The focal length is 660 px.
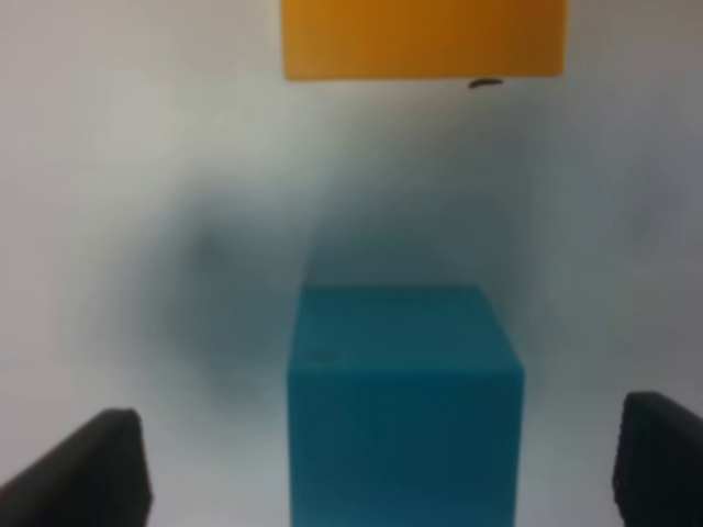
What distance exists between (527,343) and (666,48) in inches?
2.58

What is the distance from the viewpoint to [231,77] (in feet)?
0.430

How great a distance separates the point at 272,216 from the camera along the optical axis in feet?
0.456

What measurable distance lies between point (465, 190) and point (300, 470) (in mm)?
65

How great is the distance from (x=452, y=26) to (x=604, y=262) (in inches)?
2.87

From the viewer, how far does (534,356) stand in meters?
0.148

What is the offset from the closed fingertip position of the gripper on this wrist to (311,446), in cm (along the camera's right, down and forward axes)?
(-1.1, -0.1, -0.9)

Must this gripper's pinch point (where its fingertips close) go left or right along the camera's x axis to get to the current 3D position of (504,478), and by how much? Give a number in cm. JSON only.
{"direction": "right", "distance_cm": 2.2}

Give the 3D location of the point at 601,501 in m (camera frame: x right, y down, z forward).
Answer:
(0.060, 0.055, 0.159)

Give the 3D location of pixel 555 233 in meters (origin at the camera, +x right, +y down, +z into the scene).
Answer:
(0.044, -0.007, 0.140)

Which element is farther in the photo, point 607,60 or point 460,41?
point 607,60

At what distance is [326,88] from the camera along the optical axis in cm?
13.2

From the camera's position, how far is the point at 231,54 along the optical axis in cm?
13.0

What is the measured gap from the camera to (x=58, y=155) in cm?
13.5

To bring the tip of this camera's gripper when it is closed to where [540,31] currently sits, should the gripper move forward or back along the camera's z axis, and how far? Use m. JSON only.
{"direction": "back", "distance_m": 0.030}

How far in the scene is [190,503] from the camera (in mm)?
159

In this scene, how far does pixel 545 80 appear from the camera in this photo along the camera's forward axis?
0.132 meters

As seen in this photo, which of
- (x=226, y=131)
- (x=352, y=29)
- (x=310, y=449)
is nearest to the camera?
(x=352, y=29)

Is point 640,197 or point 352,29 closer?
point 352,29

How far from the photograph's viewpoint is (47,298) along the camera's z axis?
0.144 meters

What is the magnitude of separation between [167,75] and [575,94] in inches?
3.17

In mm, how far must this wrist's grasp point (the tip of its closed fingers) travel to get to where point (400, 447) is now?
10

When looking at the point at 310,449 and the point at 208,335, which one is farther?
the point at 208,335

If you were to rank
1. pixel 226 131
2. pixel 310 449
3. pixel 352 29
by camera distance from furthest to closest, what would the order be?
1. pixel 226 131
2. pixel 310 449
3. pixel 352 29

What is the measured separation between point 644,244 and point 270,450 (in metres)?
0.095

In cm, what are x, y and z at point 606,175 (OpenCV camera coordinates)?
(5.3, -1.9, 13.7)
